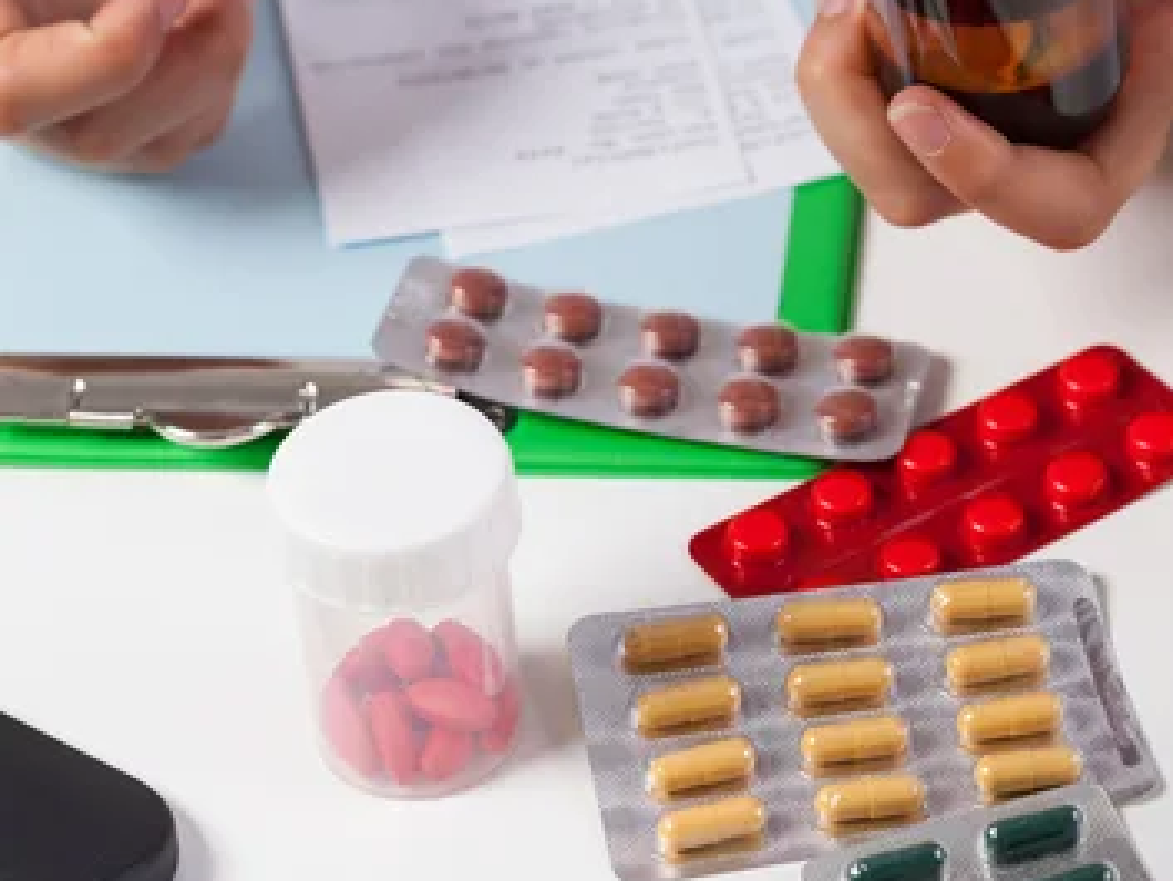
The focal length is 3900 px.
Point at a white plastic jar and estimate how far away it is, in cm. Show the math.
Position in the image: (403, 586)
Endpoints: (387, 390), (426, 796)
Span in the image = √((426 - 387)² + (796 - 390)²) = 408 px
Real span ≈ 7.3 cm
Distance from the camera = focal length × real span / span in the image = 3900 × 7.3 / 408 = 69.8 cm
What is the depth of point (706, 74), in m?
0.869
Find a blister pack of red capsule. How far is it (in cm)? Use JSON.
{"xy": [968, 487], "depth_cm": 75.7}
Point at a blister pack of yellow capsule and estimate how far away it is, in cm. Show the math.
Position in the image: (849, 716)
Endpoints: (589, 749), (1114, 676)
Span in the image = √((1114 - 589)² + (749 - 676)²) = 530 px
Real span ≈ 9.7 cm
Distance from the camera = focal length × real span / span in the image = 3900 × 9.7 / 530 = 71.4 cm
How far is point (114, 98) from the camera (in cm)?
82.7
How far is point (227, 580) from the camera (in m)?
0.740
